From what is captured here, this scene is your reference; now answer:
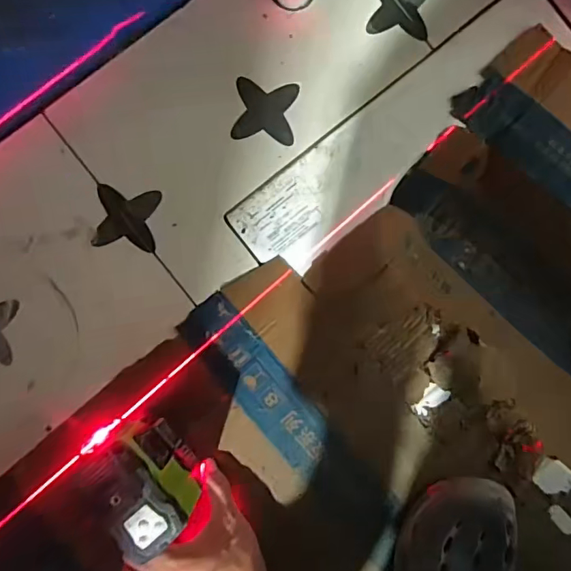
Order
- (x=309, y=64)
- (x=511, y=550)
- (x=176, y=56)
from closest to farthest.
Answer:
(x=511, y=550), (x=309, y=64), (x=176, y=56)

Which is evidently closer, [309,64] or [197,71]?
[309,64]

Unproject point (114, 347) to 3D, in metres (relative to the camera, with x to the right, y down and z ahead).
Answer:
(-0.204, 0.073, 0.599)

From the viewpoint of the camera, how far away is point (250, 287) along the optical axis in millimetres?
557

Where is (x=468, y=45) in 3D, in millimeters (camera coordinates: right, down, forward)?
(213, -280, 535)

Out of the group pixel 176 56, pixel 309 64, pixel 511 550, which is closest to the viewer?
pixel 511 550

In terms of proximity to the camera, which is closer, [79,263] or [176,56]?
[79,263]

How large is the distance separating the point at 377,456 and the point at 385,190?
305 millimetres

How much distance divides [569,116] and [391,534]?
1.719 feet

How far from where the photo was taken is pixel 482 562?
1.611ft

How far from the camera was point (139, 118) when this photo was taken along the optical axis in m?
0.630

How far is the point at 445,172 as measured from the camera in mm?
584

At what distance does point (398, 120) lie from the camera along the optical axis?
55.2cm

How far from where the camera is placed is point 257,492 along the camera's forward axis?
55.5 cm

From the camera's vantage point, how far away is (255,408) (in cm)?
55.2

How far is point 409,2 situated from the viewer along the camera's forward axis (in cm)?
54.3

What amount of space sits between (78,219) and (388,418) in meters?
0.419

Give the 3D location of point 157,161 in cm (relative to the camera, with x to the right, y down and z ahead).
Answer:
(-17.3, -16.9, 66.1)

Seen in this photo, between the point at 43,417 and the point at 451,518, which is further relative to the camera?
the point at 43,417

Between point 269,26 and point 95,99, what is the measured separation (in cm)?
22.2

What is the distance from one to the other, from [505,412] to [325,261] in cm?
27.1

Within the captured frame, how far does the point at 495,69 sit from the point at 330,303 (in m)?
0.333

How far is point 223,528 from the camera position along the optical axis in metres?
0.518
